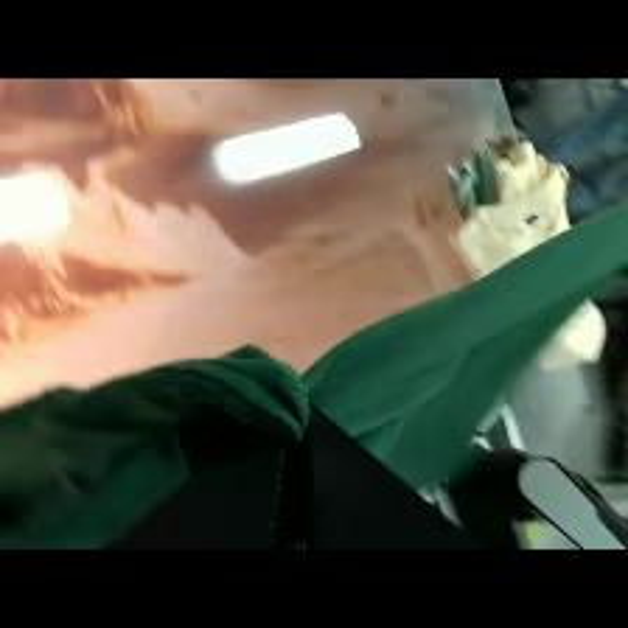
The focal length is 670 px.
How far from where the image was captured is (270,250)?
2.226 ft

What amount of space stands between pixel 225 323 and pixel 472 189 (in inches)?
19.82

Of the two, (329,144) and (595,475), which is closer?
(329,144)

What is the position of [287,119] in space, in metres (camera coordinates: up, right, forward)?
(0.224, -0.006, 0.732)

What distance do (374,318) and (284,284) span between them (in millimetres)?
156

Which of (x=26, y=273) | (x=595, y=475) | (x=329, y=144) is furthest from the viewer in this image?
(x=595, y=475)

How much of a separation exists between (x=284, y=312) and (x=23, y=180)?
28.0cm

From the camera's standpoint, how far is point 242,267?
0.65 meters

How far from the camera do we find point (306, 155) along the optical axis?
0.74m

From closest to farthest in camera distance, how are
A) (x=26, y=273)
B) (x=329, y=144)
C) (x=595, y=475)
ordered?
1. (x=26, y=273)
2. (x=329, y=144)
3. (x=595, y=475)

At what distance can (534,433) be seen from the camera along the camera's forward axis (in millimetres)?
1062

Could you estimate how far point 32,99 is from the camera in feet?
1.70

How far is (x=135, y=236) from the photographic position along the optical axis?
56.4 centimetres

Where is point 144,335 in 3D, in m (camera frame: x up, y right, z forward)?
(-0.008, -0.122, 0.554)

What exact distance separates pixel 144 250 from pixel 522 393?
2.318ft

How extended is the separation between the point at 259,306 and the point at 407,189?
0.33 metres

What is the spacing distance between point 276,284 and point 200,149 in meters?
0.15

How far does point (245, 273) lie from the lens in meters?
0.65

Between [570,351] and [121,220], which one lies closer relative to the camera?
[121,220]

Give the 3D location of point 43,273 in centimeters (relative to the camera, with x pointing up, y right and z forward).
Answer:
(3.8, -18.5, 50.0)

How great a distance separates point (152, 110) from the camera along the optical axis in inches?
23.66

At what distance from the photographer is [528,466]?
0.79 metres

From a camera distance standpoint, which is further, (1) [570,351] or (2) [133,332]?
(1) [570,351]
